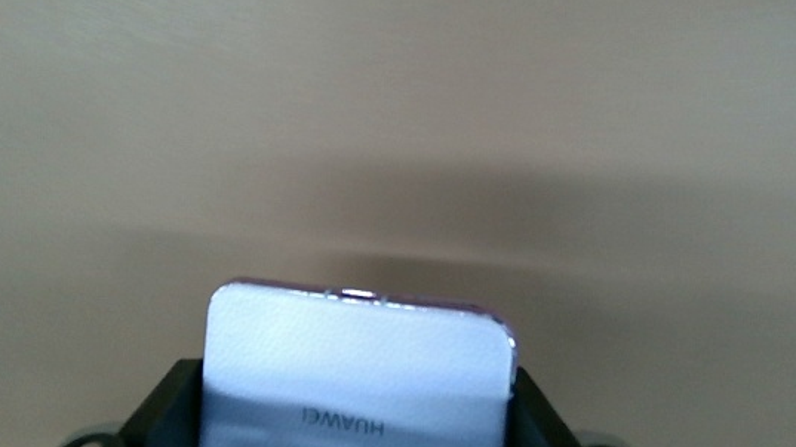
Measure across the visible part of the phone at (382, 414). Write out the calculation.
Actual size ~ 7.1 cm
Opposite edges: (203, 401), (504, 423)
Size in pixels = sqrt((504 - 203)**2 + (423 - 401)**2) = 302 px
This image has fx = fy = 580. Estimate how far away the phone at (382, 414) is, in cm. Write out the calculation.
Distance = focal length * actual size / size in pixels = 580 * 7.1 / 302 = 13.6 cm
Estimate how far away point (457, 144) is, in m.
0.228
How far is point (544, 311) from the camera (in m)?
0.239
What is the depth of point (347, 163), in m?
0.227
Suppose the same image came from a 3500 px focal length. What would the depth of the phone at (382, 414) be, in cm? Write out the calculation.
Distance = focal length * actual size / size in pixels = 3500 * 7.1 / 302 = 82.3 cm
